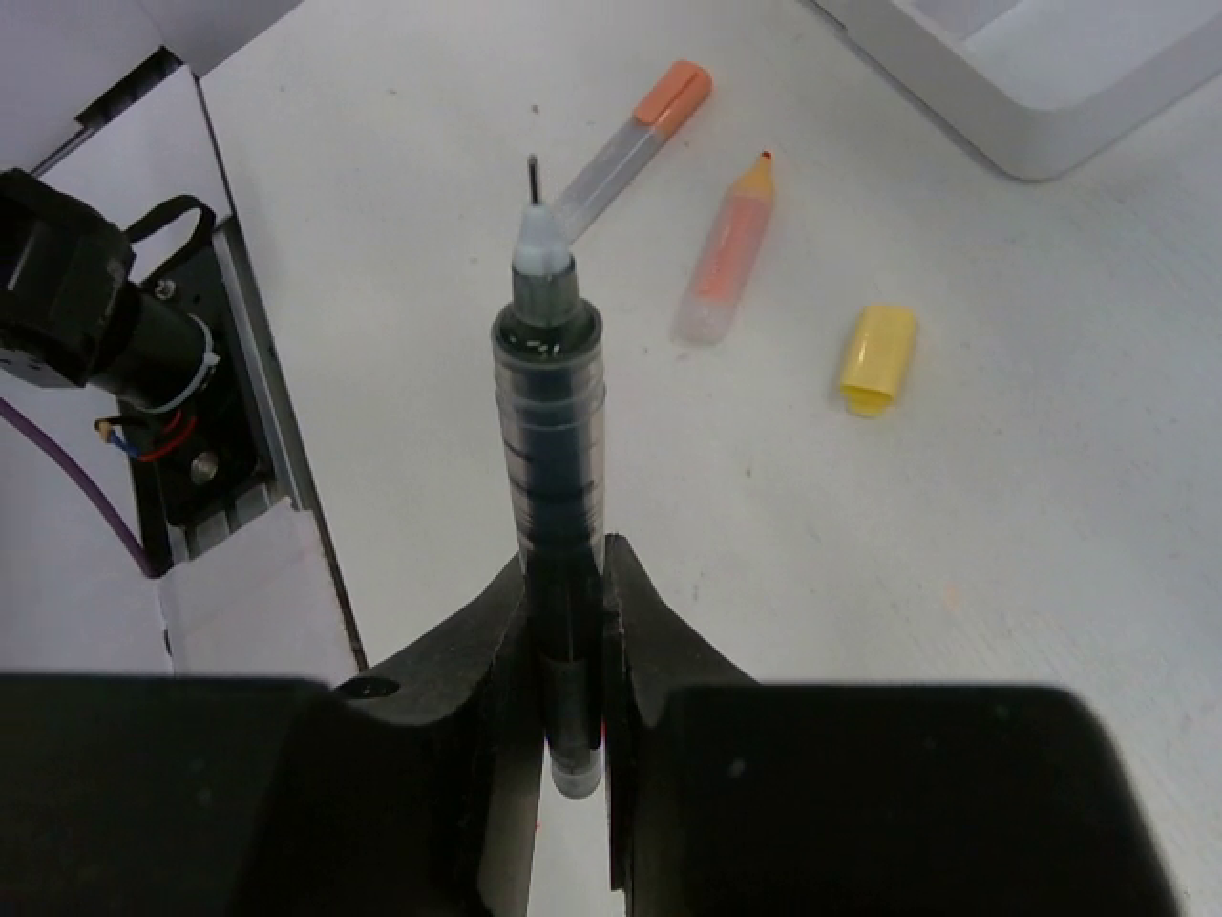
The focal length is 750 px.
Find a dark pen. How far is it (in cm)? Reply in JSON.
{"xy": [550, 411], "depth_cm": 7.0}
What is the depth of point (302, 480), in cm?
41.1
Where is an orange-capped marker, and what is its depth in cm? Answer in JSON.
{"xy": [621, 138], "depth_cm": 39.6}
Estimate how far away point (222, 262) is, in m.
0.491
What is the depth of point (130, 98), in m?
0.612
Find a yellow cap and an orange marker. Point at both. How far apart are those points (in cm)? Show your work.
Yellow cap: pixel (879, 358), depth ≈ 30.6 cm
Orange marker: pixel (726, 253), depth ≈ 35.0 cm
Offset across the image ≈ 7.9 cm
Depth offset = 35.0 − 30.6 = 4.4 cm
Straight-line distance = √(offset across the image² + depth offset²) = √(7.9² + 4.4²) = 9.0 cm
